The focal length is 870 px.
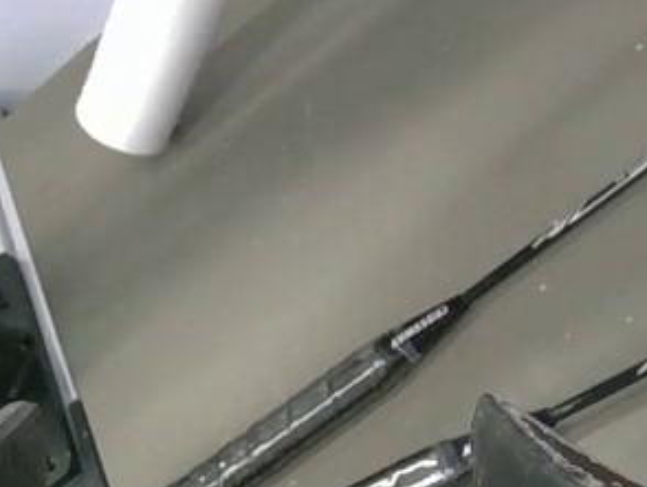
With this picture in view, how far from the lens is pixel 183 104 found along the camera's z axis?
1.913 ft

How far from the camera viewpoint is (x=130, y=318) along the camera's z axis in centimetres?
54.1

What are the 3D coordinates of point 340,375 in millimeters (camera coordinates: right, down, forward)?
(8, 66, 426)

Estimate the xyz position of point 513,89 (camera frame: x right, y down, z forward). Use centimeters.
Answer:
(10.4, -8.4, 48.5)

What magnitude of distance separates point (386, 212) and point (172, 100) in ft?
0.572

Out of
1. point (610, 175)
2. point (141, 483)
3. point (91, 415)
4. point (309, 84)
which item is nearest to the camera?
point (610, 175)

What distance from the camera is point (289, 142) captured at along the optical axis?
1.795ft

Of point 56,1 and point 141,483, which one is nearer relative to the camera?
point 141,483

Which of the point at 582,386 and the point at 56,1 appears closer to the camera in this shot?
the point at 582,386

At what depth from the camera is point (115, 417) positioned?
0.509 meters

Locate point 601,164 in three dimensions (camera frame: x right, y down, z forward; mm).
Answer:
(138, -39, 438)

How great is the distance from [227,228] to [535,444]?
1.401 ft

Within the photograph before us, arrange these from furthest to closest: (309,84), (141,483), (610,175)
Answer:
(309,84)
(141,483)
(610,175)

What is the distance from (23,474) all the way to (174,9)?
0.439 metres

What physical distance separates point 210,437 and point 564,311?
0.200 m

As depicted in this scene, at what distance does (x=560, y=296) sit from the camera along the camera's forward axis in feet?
1.362

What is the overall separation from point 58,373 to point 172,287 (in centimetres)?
9.6

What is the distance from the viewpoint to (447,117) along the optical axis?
19.59 inches

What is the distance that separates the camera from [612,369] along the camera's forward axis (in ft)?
1.271

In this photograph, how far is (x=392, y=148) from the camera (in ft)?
1.661

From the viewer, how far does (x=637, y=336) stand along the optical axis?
38.9cm

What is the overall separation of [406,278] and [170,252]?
0.170 meters

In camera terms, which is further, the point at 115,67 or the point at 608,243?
the point at 115,67
